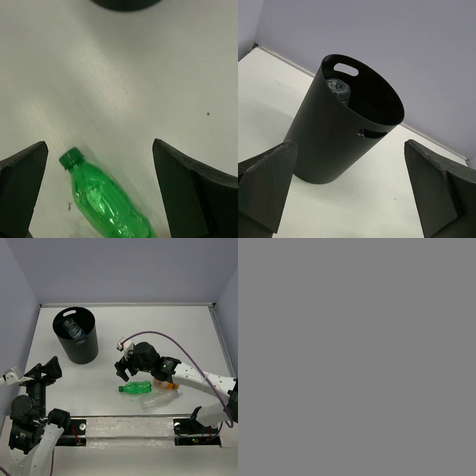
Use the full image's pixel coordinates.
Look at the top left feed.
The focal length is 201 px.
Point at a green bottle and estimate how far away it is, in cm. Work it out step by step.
Position in the image: (106, 202)
Opposite edges: (84, 216), (120, 187)
Apparent size = sqrt((120 - 84)**2 + (216 - 187)**2) = 46 px
True size ~ 5.8 cm
Depth = focal length * true size / apparent size = 201 * 5.8 / 46 = 25.3 cm
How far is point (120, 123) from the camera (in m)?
0.302
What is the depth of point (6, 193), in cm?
8.8
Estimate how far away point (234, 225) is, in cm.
5.8
